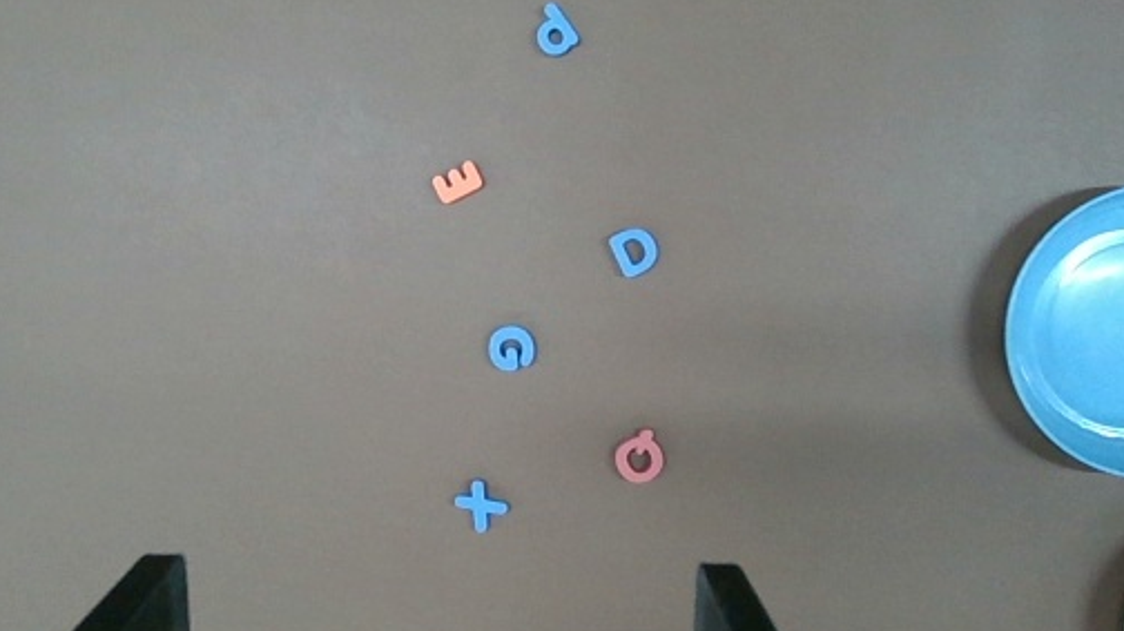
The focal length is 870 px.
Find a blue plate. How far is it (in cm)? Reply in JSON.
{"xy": [1107, 299], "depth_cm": 58.7}
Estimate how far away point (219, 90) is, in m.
0.626
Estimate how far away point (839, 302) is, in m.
0.604
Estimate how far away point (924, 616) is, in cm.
61.0
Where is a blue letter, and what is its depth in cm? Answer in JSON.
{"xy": [632, 268], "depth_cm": 61.0}
